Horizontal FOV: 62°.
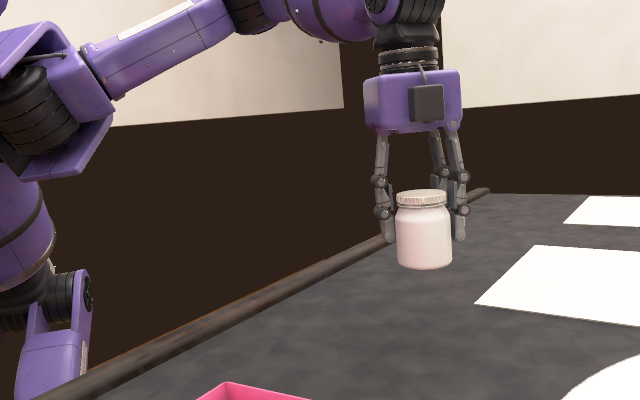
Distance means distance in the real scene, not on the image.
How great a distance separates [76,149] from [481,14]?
66.21 inches

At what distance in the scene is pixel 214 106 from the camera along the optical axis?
2334mm

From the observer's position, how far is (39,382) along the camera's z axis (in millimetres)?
939

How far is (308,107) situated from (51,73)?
218.7 centimetres

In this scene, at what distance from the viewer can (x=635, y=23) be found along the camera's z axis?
5.763 feet

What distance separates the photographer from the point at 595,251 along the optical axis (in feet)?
3.161

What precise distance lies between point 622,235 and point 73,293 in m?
1.104

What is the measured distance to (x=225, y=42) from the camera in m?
2.379

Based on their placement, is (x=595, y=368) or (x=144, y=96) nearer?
(x=595, y=368)

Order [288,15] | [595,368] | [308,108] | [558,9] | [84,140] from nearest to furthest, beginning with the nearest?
[595,368]
[288,15]
[84,140]
[558,9]
[308,108]

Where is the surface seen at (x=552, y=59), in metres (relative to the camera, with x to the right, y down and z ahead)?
(0.831, -0.502, 1.919)

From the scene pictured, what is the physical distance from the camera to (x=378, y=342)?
2.226 feet

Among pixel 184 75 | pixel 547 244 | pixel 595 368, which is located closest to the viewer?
pixel 595 368

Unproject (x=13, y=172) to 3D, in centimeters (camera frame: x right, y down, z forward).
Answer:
(-50.8, -4.6, 89.0)

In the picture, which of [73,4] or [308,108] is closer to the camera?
[73,4]

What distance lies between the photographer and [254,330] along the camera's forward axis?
753 millimetres

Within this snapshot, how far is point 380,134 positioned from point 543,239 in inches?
25.68

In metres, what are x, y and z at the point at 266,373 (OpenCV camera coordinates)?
(-0.062, 0.201, 0.623)

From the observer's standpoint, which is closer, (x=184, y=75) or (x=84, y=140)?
(x=84, y=140)

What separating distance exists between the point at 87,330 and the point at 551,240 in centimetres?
96.1

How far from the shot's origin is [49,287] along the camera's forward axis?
1.088 metres

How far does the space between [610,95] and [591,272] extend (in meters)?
1.224

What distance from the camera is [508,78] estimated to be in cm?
201.8
